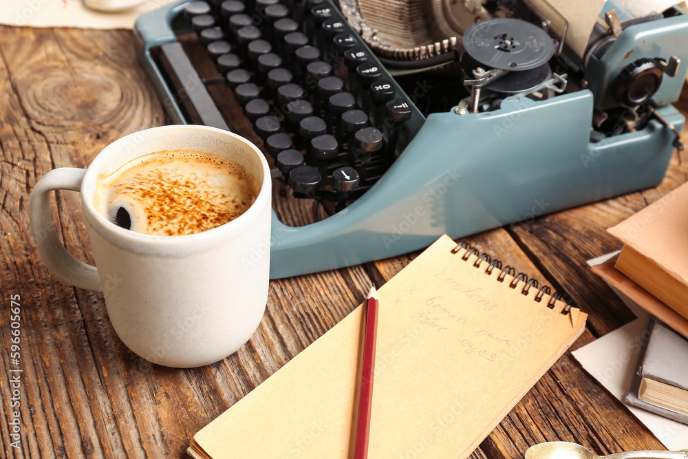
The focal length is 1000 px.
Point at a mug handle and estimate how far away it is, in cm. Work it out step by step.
Position in the image: (49, 233)
Endpoints: (45, 174), (71, 284)
Apparent span = √((71 - 45)² + (284 - 174)²) = 113 px
True span ≈ 5.1 cm
Distance = focal length · true span / apparent span = 1000 · 5.1 / 113 = 45.1 cm
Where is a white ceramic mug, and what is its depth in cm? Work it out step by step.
Position in the image: (167, 270)
Endpoints: (58, 168), (250, 336)
Apparent span = √((250 - 58)² + (336 - 168)²) = 255 px
True span ≈ 11.1 cm
Distance = focal length · true span / apparent span = 1000 · 11.1 / 255 = 43.5 cm
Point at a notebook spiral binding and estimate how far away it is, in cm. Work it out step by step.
Position in the image: (513, 274)
Endpoints: (455, 246), (570, 308)
Apparent span = √((570 - 455)² + (308 - 246)²) = 131 px
True span ≈ 6.9 cm
Distance = focal length · true span / apparent span = 1000 · 6.9 / 131 = 52.7 cm
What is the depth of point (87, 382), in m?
0.47
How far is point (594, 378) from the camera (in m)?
0.50
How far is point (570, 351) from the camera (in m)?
0.51
